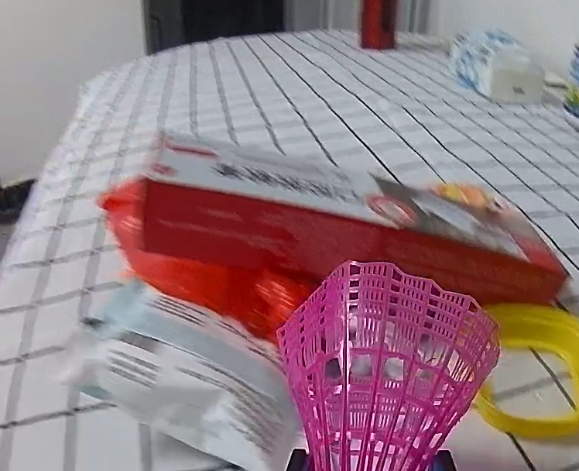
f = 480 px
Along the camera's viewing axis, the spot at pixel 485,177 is 37.9cm out.
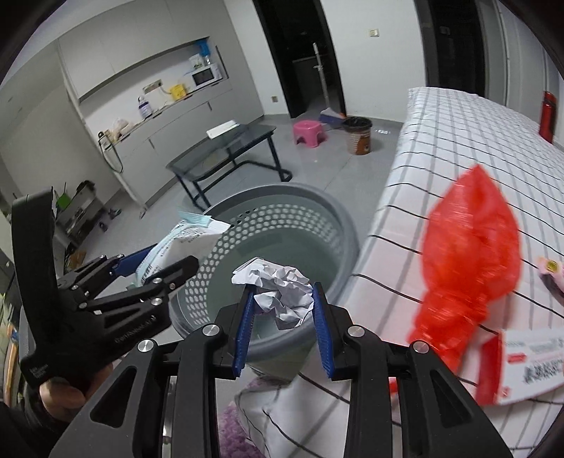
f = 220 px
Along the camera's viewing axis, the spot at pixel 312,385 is 12.8cm out.
